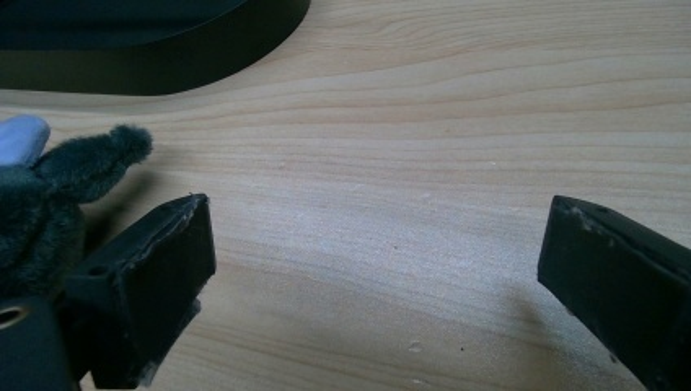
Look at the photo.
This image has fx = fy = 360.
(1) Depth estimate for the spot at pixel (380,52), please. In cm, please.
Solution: ~17.8 centimetres
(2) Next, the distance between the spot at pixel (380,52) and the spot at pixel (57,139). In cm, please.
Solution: ~17.5 centimetres
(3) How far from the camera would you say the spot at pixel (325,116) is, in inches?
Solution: ~6.3 inches
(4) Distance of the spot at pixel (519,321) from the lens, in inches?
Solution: ~4.0 inches
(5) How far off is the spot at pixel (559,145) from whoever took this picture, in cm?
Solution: ~13.0 centimetres
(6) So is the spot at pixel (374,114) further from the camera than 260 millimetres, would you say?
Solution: no
